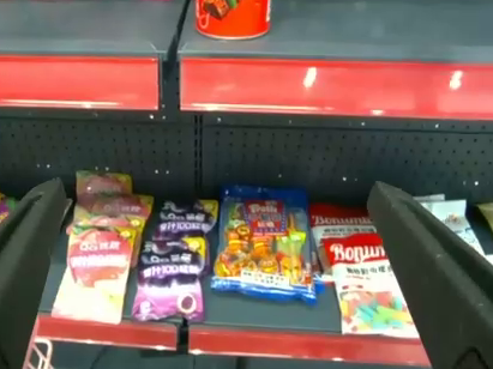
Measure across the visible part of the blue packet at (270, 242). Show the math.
Actual size: about 15.2 cm
Endpoints: (219, 236), (310, 247)
Apparent size = sqrt((310 - 219)^2 + (247 - 236)^2) = 92 px
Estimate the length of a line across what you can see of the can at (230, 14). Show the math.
Actual size: about 6.2 cm
Endpoints: (196, 14), (269, 14)
Apparent size = 269 - 196 = 73 px
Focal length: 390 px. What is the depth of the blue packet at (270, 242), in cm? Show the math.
Distance = focal length * actual size / apparent size = 390 * 15.2 / 92 = 64.4 cm
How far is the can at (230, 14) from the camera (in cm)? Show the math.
Distance = focal length * actual size / apparent size = 390 * 6.2 / 73 = 33.1 cm
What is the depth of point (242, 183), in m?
0.76
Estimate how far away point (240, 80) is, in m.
0.30
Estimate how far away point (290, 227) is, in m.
0.68
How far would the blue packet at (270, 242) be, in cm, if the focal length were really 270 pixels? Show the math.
Distance = focal length * actual size / apparent size = 270 * 15.2 / 92 = 44.6 cm
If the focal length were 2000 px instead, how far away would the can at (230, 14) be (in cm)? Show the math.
Distance = focal length * actual size / apparent size = 2000 * 6.2 / 73 = 169.9 cm
